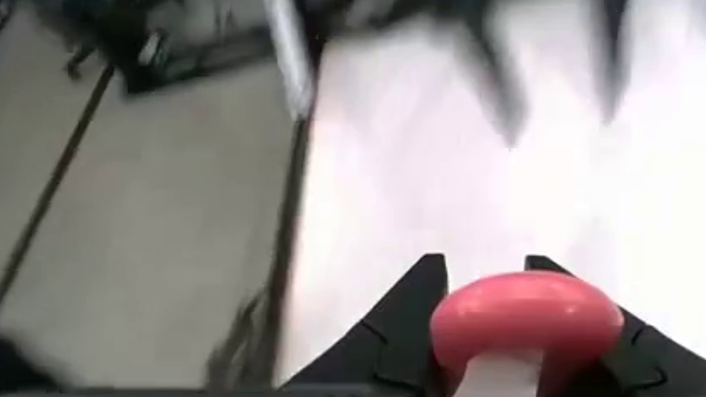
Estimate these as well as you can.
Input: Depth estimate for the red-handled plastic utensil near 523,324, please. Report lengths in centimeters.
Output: 6.2
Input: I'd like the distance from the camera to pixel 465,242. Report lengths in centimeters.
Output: 46.4
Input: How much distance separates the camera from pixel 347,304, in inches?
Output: 18.6
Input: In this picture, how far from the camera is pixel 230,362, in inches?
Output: 16.3
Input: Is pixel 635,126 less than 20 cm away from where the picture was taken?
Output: No.
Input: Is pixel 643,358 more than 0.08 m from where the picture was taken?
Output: No.
